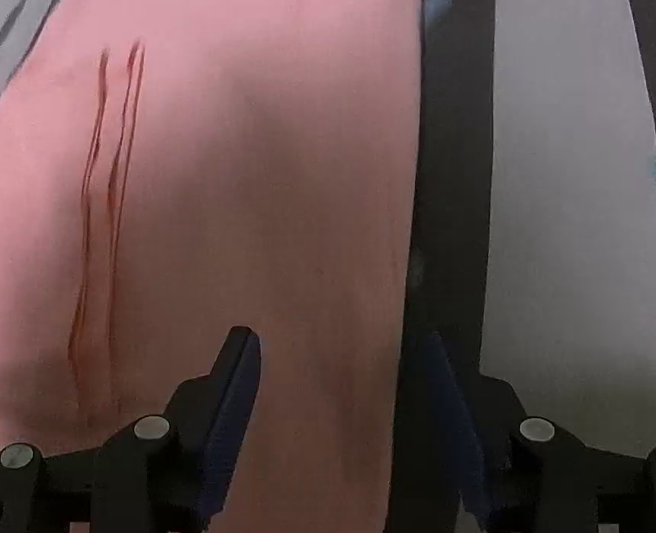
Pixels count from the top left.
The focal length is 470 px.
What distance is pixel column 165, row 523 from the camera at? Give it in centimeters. Around 6.7 cm
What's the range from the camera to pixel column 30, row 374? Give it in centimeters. Around 16.9 cm
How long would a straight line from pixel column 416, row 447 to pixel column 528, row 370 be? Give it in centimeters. Around 3.9 cm
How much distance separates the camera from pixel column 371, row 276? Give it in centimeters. Around 14.7 cm
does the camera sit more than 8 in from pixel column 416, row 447 No
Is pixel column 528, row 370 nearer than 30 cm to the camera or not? Yes
